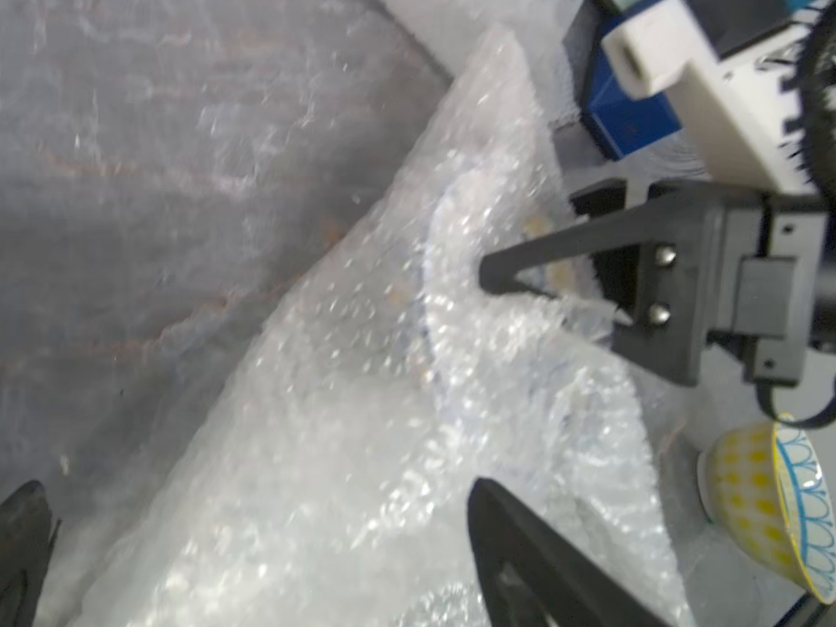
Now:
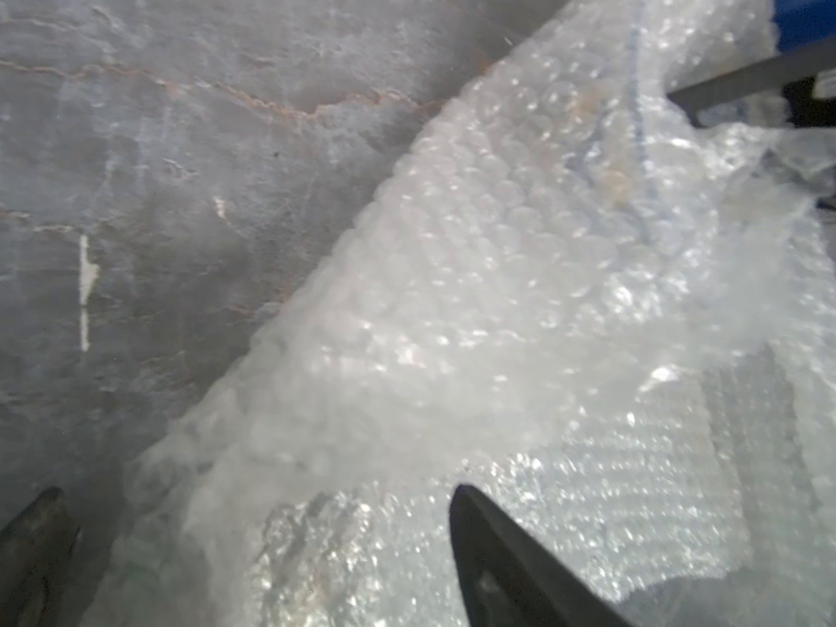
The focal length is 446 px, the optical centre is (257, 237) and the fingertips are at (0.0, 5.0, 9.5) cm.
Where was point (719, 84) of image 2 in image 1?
[521, 253]
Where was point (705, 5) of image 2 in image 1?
[491, 197]
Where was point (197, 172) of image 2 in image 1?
[39, 439]
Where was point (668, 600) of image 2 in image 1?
out of view
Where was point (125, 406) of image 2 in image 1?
out of view
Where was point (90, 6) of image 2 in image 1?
out of view
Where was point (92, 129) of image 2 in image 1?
out of view
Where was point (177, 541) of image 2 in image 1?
out of view
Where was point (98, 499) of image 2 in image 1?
out of view
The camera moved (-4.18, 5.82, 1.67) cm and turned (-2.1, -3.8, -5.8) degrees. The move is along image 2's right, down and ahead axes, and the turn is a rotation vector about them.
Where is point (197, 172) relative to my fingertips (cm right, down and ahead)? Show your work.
Match in image 1: (39, 439)
Lens distortion: small
With the camera's turn undone = (39, 439) rotated by (2.1, 3.8, 5.8) degrees = (60, 393)
Parallax in y = 393 - 172 = 221 px
Pixels from centre = 393 - 237 = 156 px
Depth = (focal length * move down - pixels from centre * move ahead) / parallax = (446 * 5.82 - 156 * 1.67) / 221 = (2595.72 - 260.52) / 221 = 2335.2 / 221 = 10.6 cm
Right of the camera = (x - centre x) * depth / focal length = (197 - 257) * 10.6 / 446 = -1.4 cm
Down from the camera = (y - centre y) * depth / focal length = (172 - 237) * 10.6 / 446 = -1.5 cm
Offset = (right, down, depth) - fingertips = (-1.4, -1.5, 10.6) - (0.0, 5.0, 9.5) = (-1.4, -6.5, 1.1) cm
Between the fingers? no
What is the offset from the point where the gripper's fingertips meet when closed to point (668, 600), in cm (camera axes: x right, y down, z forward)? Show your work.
Match in image 1: out of view, so can't triangulate
Depth by eye ~ 19.5 cm
Right of the camera ~ 18.1 cm
Down from the camera ~ 14.9 cm
Offset = (right, down, depth) - fingertips = (18.1, 14.9, 19.5) - (0.0, 5.0, 9.5) = (18.1, 9.9, 10.0) cm
Between the fingers? no
